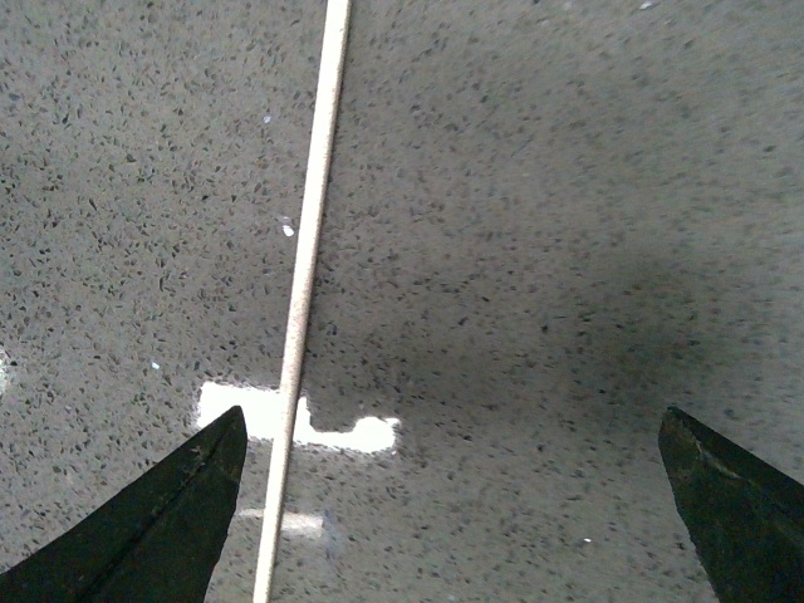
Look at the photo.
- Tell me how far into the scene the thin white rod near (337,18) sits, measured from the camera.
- 17.0 cm
